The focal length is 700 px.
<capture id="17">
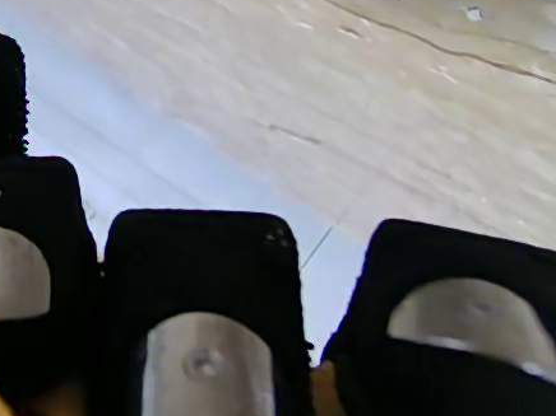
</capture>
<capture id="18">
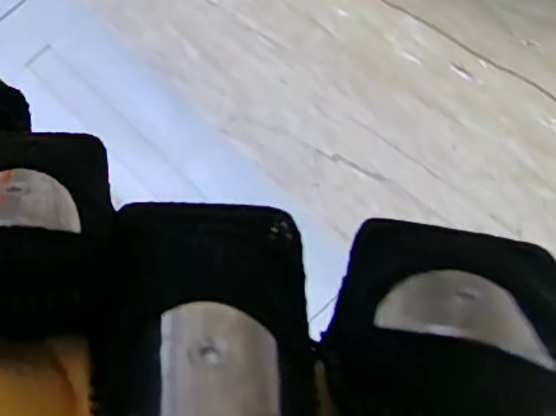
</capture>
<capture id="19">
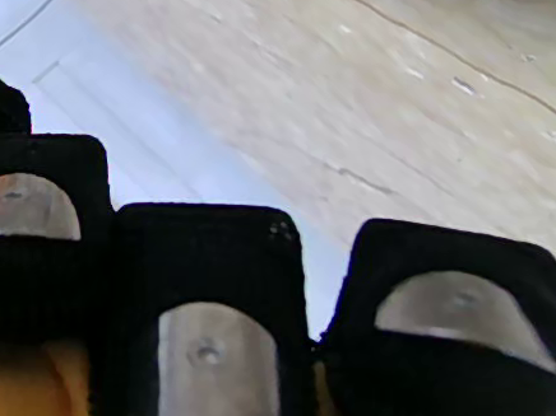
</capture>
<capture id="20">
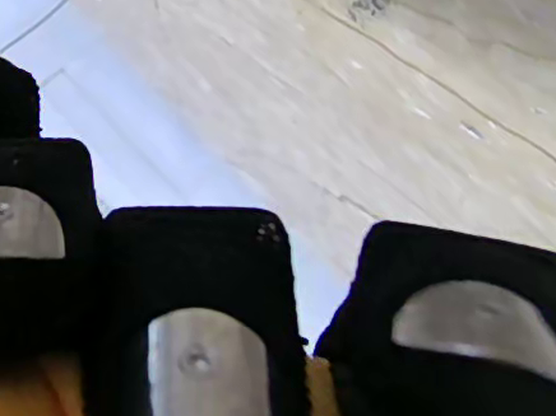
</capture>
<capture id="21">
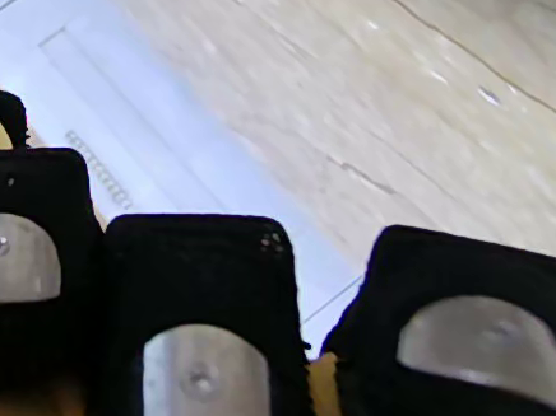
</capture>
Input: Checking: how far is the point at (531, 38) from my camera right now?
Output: 7.3 inches
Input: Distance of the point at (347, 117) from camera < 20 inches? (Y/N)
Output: Y
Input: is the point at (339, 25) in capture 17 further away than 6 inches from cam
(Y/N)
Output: Y
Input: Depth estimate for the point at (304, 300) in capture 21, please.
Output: 20.6 inches
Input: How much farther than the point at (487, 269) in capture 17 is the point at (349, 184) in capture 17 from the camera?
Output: 11.2 inches
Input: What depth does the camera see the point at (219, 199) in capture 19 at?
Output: 21.3 inches
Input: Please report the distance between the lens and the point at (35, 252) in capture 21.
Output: 2.7 inches
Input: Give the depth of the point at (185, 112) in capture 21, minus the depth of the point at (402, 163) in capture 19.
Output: 9.5 inches
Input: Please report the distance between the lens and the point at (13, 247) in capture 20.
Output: 2.7 inches
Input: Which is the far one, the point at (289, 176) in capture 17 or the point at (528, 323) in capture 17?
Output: the point at (289, 176) in capture 17
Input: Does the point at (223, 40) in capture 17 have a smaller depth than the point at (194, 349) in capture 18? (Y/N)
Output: N
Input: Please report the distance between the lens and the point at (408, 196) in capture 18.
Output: 13.2 inches
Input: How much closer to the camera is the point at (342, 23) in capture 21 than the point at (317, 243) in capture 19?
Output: 10.9 inches
